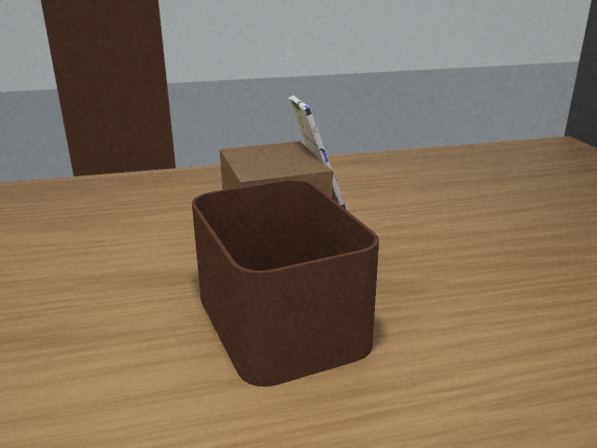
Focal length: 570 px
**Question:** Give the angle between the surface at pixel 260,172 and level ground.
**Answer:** Approximately 0°

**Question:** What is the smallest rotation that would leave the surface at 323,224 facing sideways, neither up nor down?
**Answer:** Approximately 0°

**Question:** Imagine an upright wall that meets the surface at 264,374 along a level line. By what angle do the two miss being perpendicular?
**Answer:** Approximately 90°

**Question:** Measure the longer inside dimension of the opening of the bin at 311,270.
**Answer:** Approximately 14 cm

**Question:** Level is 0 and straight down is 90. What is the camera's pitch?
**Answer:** Approximately 26°

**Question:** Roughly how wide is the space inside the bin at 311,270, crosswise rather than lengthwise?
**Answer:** Approximately 10 cm

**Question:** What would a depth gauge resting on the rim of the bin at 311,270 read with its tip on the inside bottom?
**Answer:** Approximately 9 cm

